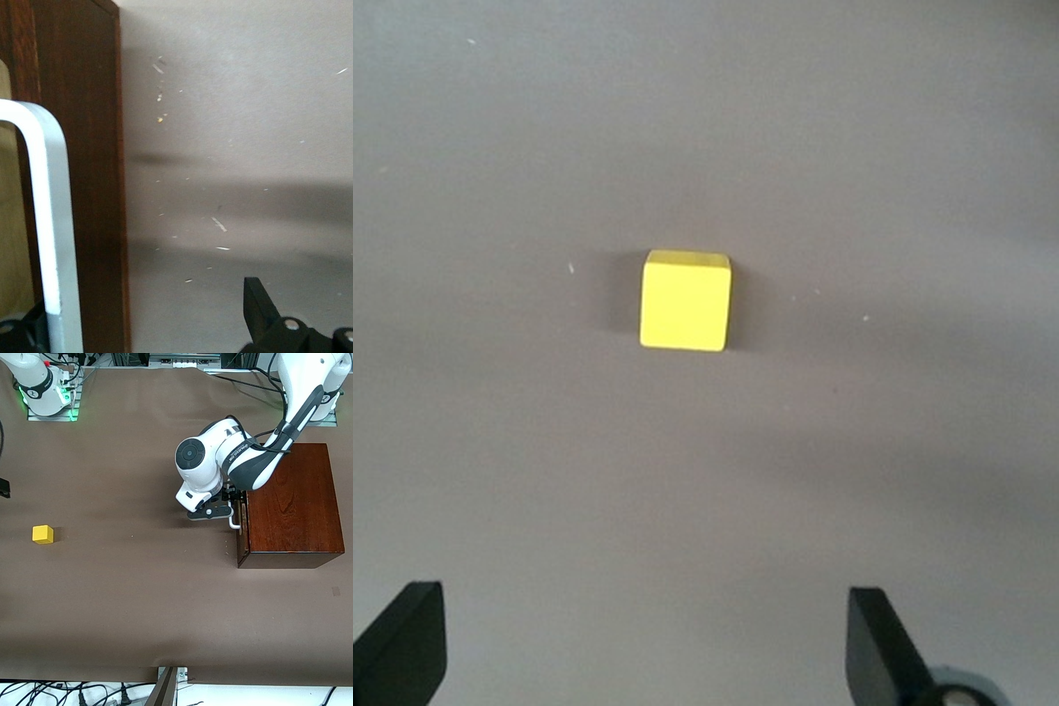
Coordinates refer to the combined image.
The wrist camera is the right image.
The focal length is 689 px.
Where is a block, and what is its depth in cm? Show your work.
Position in the image: (685, 302)
Edges: (641, 297), (730, 303)
Apparent size = √((730 − 641)² + (303 − 297)²) = 89 px
Actual size ≈ 5.1 cm
Depth = focal length × actual size / apparent size = 689 × 5.1 / 89 = 39.5 cm
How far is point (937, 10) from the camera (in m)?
0.386
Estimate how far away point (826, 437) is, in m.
0.471
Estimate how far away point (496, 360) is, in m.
0.463
